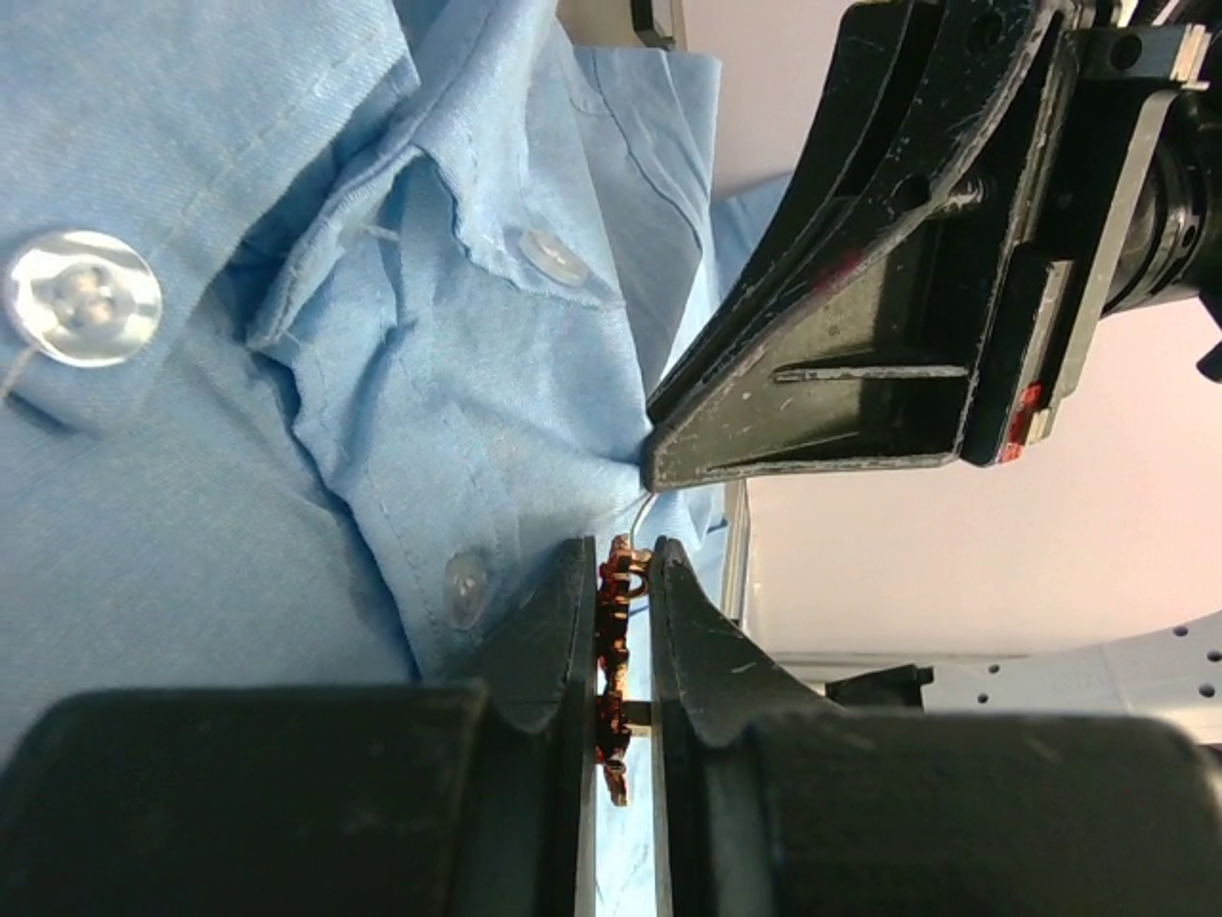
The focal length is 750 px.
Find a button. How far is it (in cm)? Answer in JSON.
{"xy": [83, 297], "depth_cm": 6.5}
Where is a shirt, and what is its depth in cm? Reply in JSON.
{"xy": [417, 220], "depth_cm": 10.8}
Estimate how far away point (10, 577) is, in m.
0.06
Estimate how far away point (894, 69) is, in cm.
16.1
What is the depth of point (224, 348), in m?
0.09
